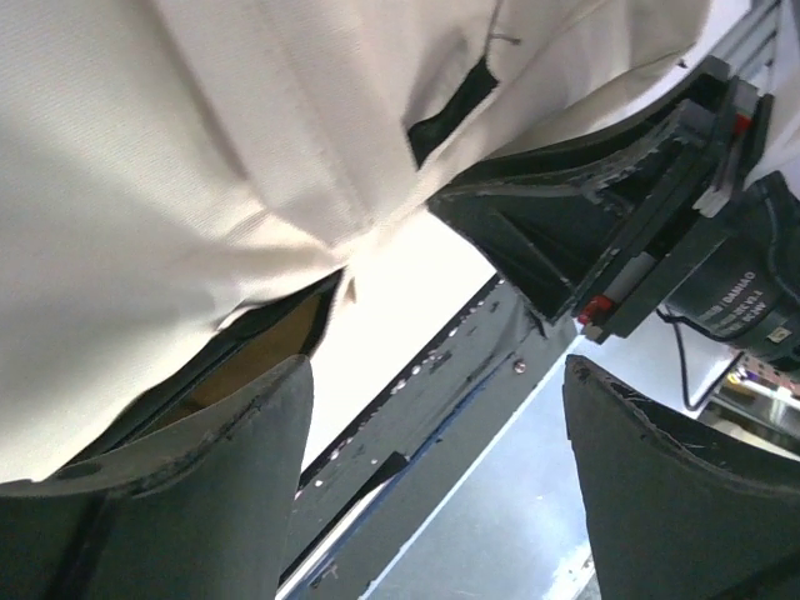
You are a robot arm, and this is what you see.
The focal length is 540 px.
- is it lined up with the cream fabric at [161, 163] within 2 in or not
= No.
- how far forward must the claw go to be level with the cream fabric
In inches, please. Number only.
= 0.9
